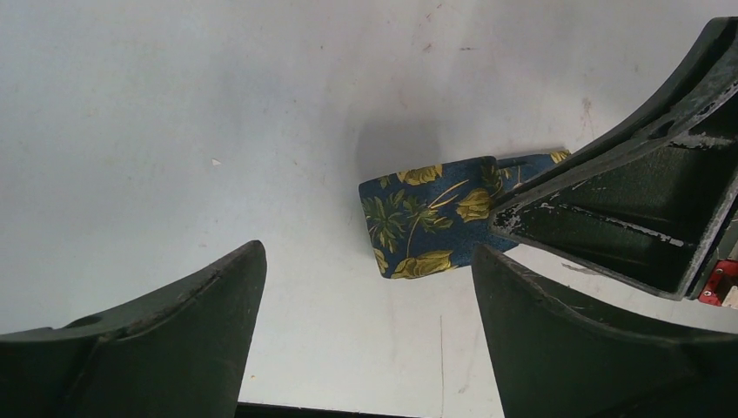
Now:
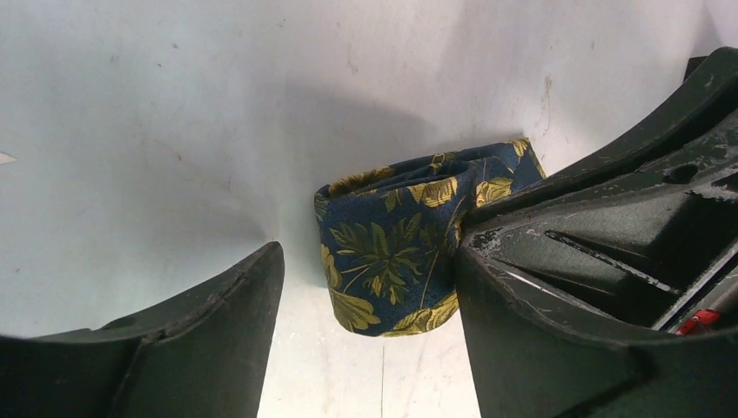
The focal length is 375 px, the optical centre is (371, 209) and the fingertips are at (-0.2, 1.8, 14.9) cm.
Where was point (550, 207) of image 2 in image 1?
[556, 180]
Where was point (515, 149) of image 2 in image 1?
[553, 158]
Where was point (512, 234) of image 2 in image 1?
[528, 209]
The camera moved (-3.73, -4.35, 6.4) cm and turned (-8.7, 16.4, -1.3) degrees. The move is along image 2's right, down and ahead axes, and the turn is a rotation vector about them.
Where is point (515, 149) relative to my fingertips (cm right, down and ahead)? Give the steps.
Match in image 1: (553, 158)
Lens distortion: small
Corrected for the turn = (553, 158) rotated by (8.7, -16.4, 1.3) degrees = (439, 108)
Disparity in x = 439 − 515 = -76 px
Pixels from centre = 439 − 371 = 68 px
Depth = (focal length × move right − pixels from centre × move ahead) ÷ disparity = (375 × (-3.73) − 68 × 6.4) ÷ (-76) = (-1398.75 − 435.2) ÷ (-76) = -1833.95 ÷ (-76) = 24.1 cm
Right of the camera = (x − centre x) × depth ÷ focal length = (515 − 371) × 24.1 ÷ 375 = 9.3 cm
Down from the camera = (y − centre y) × depth ÷ focal length = (149 − 209) × 24.1 ÷ 375 = -3.9 cm
Offset = (right, down, depth) − fingertips = (9.3, -3.9, 24.1) − (-0.2, 1.8, 14.9) = (9.5, -5.7, 9.2) cm
Between the fingers? no
